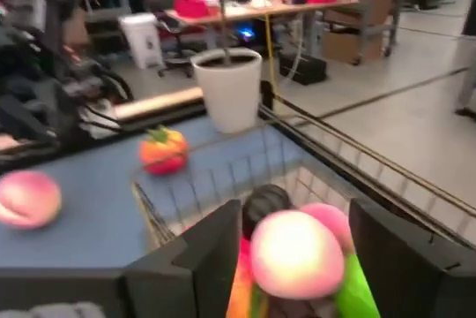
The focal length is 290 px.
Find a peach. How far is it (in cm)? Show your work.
Location: (24, 202)
Opposite edges: (23, 171), (23, 228)
Span in the image = 228 − 171 = 57 px
Actual span ≈ 7.3 cm
Depth = focal length × actual span ÷ span in the image = 290 × 7.3 ÷ 57 = 37.1 cm
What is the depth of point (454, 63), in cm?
315.4
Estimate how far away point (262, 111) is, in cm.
60.3
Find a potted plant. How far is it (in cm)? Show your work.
Location: (224, 91)
Opposite edges: (195, 77), (260, 55)
Span in the image = √((260 − 195)² + (77 − 55)²) = 69 px
Actual span ≈ 12.7 cm
Depth = focal length × actual span ÷ span in the image = 290 × 12.7 ÷ 69 = 53.4 cm
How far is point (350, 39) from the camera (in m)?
3.13
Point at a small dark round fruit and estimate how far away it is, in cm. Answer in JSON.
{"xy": [269, 200], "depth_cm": 30.8}
